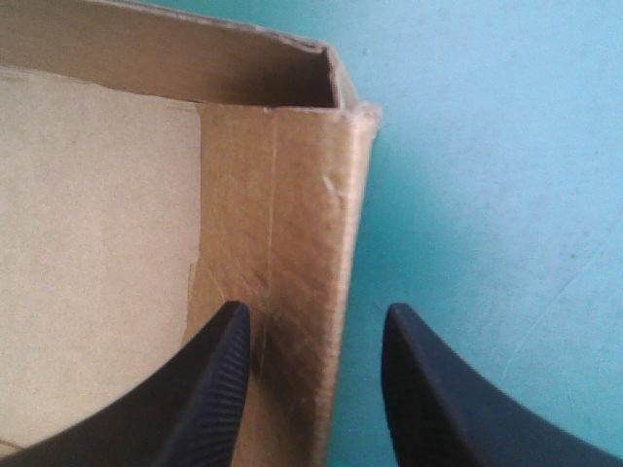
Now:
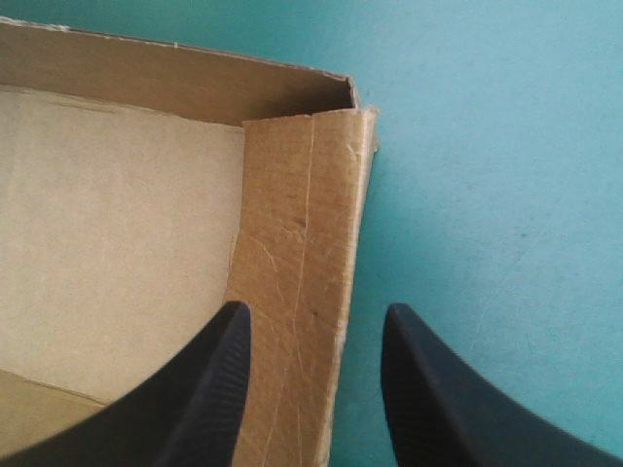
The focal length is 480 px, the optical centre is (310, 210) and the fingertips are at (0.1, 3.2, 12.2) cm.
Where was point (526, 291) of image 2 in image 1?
[571, 330]
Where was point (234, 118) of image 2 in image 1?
[176, 91]
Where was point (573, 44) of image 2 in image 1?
out of view
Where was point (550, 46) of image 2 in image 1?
out of view
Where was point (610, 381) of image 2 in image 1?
out of view
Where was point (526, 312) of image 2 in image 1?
[569, 357]
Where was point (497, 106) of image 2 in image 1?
[547, 74]
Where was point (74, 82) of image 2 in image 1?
out of view
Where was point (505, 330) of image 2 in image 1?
[539, 378]
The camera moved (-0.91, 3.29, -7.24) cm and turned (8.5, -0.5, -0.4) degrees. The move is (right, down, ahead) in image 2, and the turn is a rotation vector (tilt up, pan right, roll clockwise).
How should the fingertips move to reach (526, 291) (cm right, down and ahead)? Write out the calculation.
Match in image 1: (571, 330)
Lens distortion: small
Without the rotation = (571, 330) rotated by (-8.5, 0.5, 0.4) degrees = (589, 412)
Disparity in y = 412 − 291 = 121 px
Pixels from centre = 412 − 210 = 202 px
Depth = (focal length × move down − pixels from centre × move ahead) / disparity = (480 × 3.29 − 202 × (-7.24)) / 121 = (1579.2 − (-1462.48)) / 121 = 3041.68 / 121 = 25.1 cm
Right of the camera = (x − centre x) × depth / focal length = (526 − 310) × 25.1 / 480 = 11.3 cm
Down from the camera = (y − centre y) × depth / focal length = (291 − 210) × 25.1 / 480 = 4.2 cm
Offset = (right, down, depth) − fingertips = (11.3, 4.2, 25.1) − (0.1, 3.2, 12.2) = (11.2, 1.0, 12.9) cm
Between the fingers? no
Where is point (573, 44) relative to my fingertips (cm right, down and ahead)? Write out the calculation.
Match in image 1: out of view, so can't triangulate
Depth ≈ 25.7 cm
Right of the camera ≈ 13.9 cm
Down from the camera ≈ -8.8 cm
Offset = (right, down, depth) − fingertips = (13.9, -8.8, 25.7) − (0.1, 3.2, 12.2) = (13.8, -12.0, 13.5) cm
Between the fingers? no
